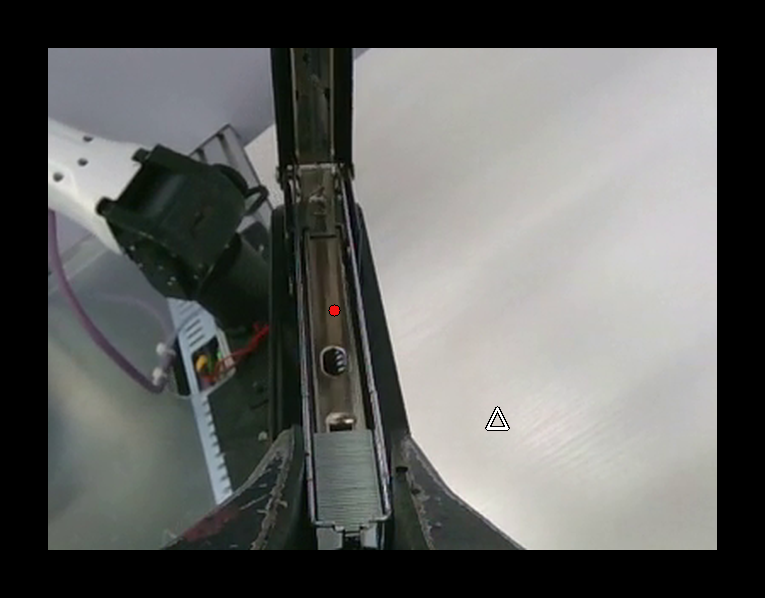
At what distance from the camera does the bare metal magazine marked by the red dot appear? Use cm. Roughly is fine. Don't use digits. Fifteen centimetres
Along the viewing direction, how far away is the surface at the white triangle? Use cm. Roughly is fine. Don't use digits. Thirty-nine centimetres
